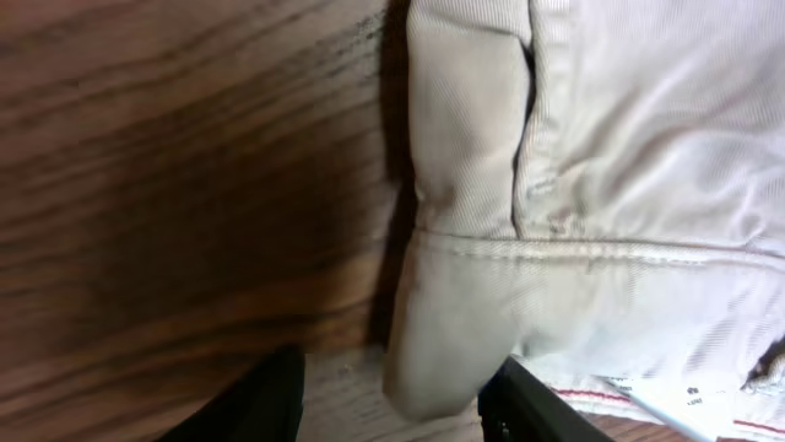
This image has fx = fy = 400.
how far left-right is the cloth near (x=595, y=255) relative to the hand
Give it in inches.

1.9 inches right

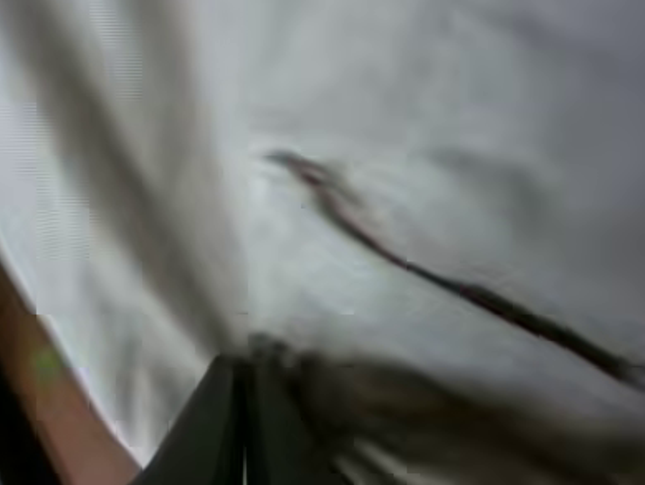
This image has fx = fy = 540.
how far left-right is the cloth near (x=496, y=47) relative to the hand
Give it in inches.

1.7 inches right

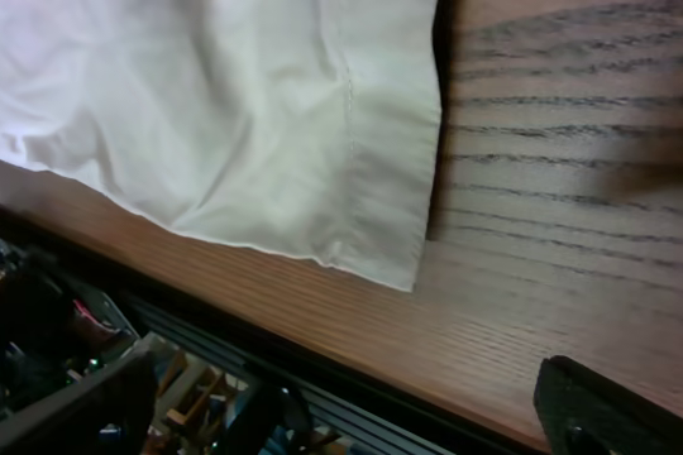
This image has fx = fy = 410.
how far left-right is the cloth near (x=240, y=113) relative to the hand
Give it in inches.

1.5 inches left

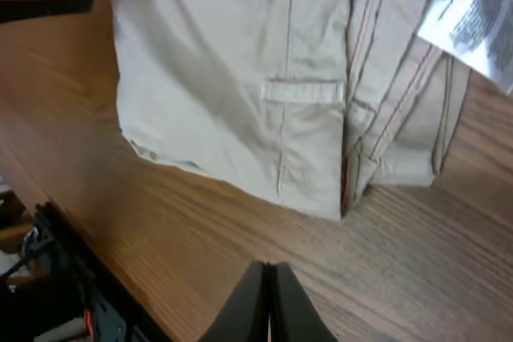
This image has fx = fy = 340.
how far left-right is the wrinkled cloth near (x=276, y=64) relative to the hand
Give it in inches.

0.2 inches right

